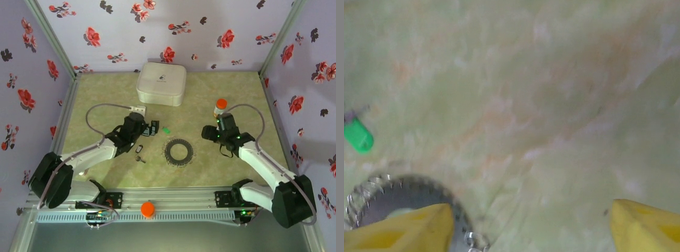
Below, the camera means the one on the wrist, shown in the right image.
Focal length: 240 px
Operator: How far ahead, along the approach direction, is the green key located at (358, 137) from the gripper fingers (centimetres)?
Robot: 14.5 cm
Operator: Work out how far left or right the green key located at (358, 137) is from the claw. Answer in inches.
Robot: 7.0 in left
